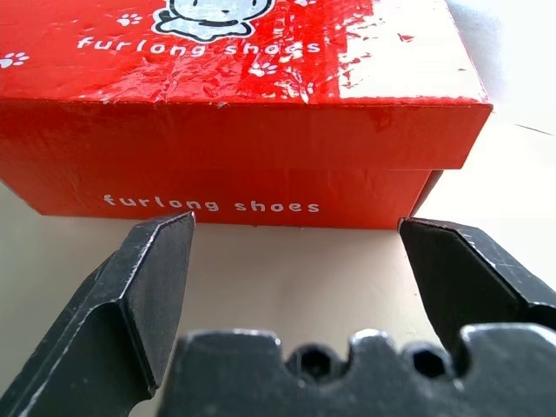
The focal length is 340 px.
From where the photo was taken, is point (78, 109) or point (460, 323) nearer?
point (460, 323)

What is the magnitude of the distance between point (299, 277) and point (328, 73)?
0.079 meters

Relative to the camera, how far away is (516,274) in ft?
0.207

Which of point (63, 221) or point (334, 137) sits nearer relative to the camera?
point (334, 137)

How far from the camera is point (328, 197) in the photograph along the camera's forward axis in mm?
138

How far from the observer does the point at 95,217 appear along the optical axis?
165mm

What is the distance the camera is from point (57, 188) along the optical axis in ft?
0.478

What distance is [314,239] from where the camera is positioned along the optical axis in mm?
154

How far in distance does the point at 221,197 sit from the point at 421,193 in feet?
0.255

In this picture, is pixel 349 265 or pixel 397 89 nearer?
pixel 397 89

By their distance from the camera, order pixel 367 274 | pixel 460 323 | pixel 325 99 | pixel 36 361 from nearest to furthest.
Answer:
pixel 36 361
pixel 460 323
pixel 325 99
pixel 367 274

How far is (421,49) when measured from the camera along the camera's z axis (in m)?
0.111

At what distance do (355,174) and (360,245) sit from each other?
40mm

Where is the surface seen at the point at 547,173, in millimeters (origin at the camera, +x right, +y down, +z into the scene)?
(141, -18, 174)

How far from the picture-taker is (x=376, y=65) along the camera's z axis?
0.369ft

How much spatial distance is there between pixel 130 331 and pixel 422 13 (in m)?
0.139

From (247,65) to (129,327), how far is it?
0.083 metres

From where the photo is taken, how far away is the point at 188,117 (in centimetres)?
10.8

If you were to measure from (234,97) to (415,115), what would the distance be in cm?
5.4

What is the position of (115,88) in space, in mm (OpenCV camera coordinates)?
(-49, -38, 107)

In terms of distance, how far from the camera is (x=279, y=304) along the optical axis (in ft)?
0.445

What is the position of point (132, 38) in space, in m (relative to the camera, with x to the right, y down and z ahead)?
(-0.050, -0.061, 0.122)

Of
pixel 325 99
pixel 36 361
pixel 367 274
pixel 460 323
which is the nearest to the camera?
pixel 36 361
